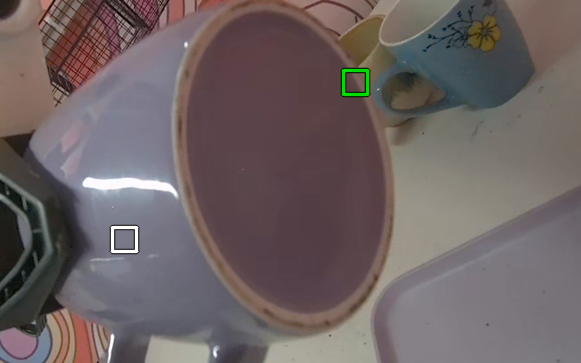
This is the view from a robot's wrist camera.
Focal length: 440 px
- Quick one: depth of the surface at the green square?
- 111 mm, roughly.
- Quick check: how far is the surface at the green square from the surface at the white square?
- About 63 mm apart.
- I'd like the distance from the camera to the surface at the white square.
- 87 mm, roughly.
